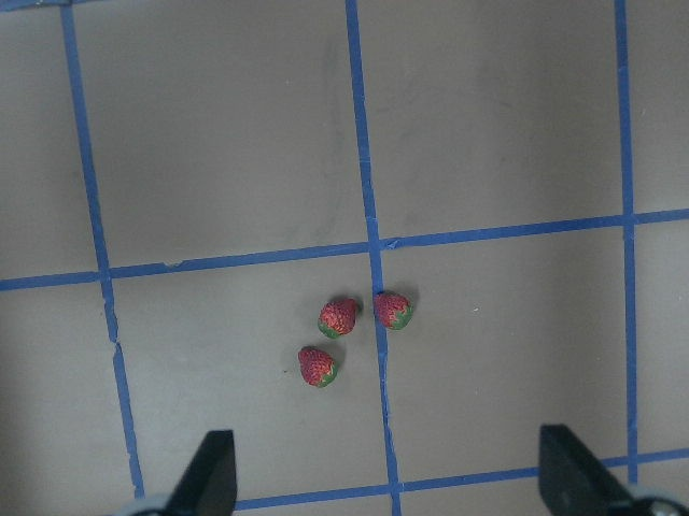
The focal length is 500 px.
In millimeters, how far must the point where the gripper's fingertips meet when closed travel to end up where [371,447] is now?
341

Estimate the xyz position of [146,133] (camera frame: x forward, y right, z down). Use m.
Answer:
(0.439, -0.175, -0.111)

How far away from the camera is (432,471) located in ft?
1.584

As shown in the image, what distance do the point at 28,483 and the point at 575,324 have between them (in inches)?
21.23

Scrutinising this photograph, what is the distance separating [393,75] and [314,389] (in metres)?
0.295

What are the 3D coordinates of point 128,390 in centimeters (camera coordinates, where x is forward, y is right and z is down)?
(46.4, -20.2, 12.2)

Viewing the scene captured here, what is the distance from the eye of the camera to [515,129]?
17.66 inches

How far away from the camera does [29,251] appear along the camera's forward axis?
447mm

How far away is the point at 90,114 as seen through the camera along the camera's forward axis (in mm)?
435

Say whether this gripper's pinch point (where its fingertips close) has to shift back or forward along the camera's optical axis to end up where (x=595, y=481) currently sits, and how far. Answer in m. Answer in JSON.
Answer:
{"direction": "back", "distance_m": 0.047}

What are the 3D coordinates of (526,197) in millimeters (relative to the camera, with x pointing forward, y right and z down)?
(456, 165, -58)

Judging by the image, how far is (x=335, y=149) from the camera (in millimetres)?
446

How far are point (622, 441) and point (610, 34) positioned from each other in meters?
0.382

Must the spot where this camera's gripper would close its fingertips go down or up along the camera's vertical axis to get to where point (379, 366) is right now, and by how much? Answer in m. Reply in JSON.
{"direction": "down", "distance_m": 0.042}

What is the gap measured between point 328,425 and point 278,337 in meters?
0.098

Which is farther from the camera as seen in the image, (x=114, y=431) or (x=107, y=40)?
(x=114, y=431)

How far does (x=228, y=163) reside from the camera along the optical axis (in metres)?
0.444

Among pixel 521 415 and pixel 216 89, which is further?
pixel 521 415

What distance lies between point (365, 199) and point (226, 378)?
211mm

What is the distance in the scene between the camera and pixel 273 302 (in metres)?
0.460

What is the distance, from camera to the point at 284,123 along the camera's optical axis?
0.441m

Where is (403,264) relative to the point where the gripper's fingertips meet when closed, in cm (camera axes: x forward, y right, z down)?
(29.9, 4.1, -5.3)

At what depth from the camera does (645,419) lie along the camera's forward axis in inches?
19.05

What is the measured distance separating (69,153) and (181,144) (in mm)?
98

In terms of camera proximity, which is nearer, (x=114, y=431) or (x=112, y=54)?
(x=112, y=54)
